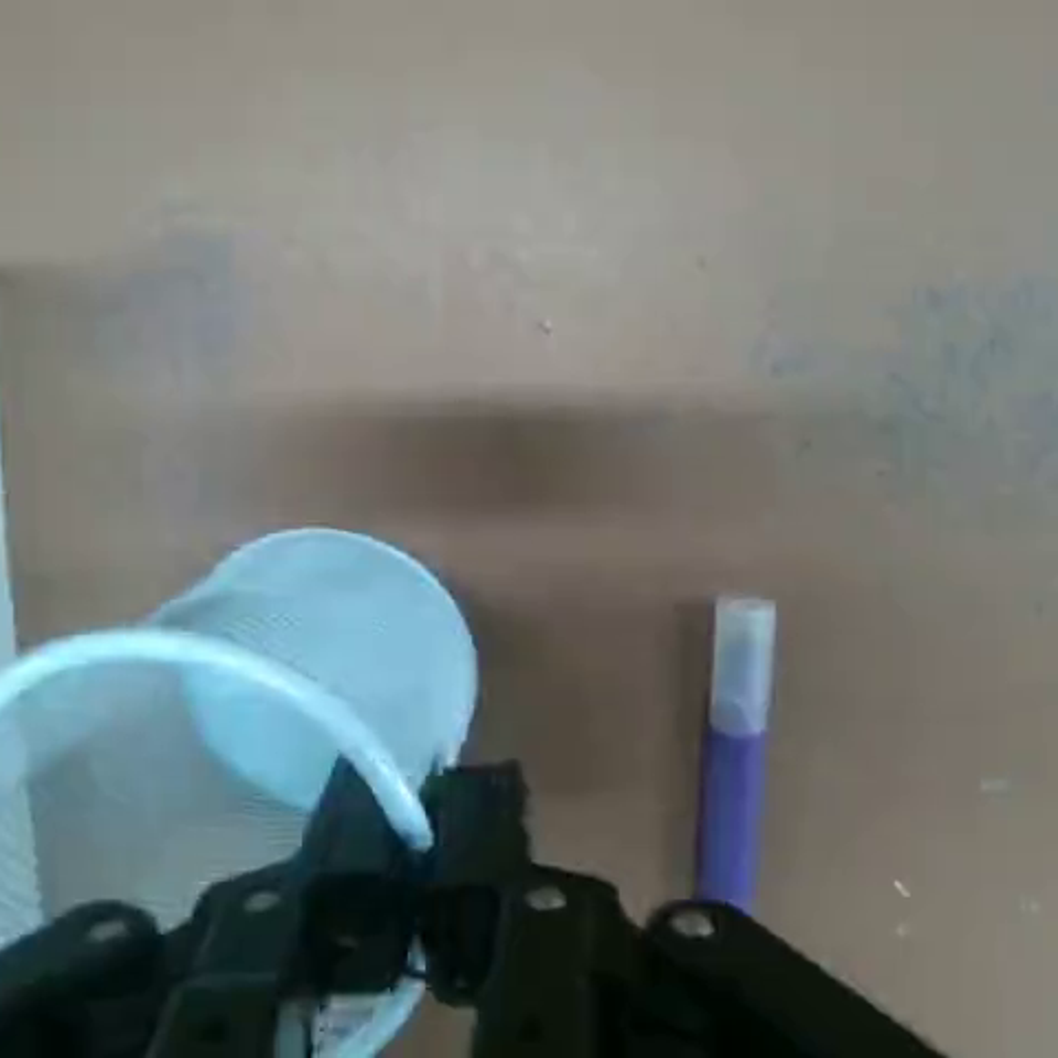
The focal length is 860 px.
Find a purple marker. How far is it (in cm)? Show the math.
Pixel: (746, 622)
Edge pixels: (703, 750), (764, 755)
Size in pixels = √((764 − 703)² + (755 − 750)²) = 61 px
True size ≈ 1.6 cm
Distance from the camera = focal length × true size / size in pixels = 860 × 1.6 / 61 = 22.6 cm
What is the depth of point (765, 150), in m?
0.205
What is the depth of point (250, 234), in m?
0.211
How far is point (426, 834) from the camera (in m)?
0.124
